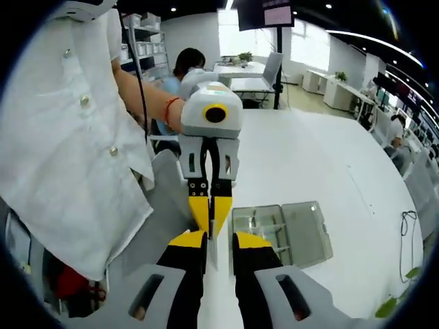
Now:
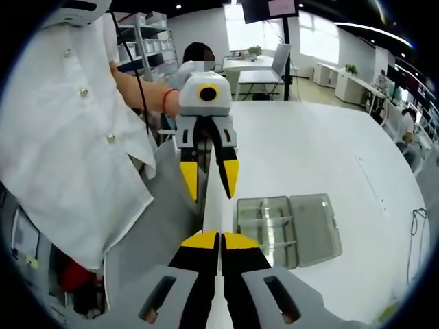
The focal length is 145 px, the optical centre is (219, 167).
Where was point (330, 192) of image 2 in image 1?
[320, 200]
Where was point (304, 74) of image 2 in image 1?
[294, 81]
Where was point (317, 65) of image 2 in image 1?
[307, 72]
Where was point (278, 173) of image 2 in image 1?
[270, 182]
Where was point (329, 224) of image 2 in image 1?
[320, 229]
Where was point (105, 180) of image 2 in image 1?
[109, 195]
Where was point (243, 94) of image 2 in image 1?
hidden
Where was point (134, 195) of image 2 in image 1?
[135, 207]
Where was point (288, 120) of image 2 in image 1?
[279, 129]
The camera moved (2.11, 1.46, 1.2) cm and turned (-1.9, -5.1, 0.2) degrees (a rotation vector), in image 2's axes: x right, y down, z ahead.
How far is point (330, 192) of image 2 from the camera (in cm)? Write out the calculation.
In image 1: (320, 200)
Lens distortion: too large to triangulate
Estimated depth ≈ 32.2 cm
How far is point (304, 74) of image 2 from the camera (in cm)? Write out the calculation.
In image 1: (294, 81)
Lens distortion: too large to triangulate
Estimated depth ≈ 351.0 cm
